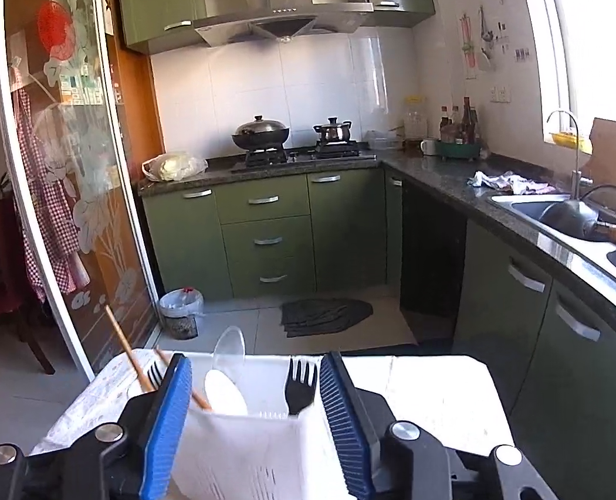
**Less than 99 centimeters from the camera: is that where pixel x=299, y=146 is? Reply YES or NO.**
NO

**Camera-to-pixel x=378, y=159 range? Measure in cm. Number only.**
185

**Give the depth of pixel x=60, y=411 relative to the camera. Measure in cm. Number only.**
125

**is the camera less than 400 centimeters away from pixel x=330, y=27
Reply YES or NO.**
YES

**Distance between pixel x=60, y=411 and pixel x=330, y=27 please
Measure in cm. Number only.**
255

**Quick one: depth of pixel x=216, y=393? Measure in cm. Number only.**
24

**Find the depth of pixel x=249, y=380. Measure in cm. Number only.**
28

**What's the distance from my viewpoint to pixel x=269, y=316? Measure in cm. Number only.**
199

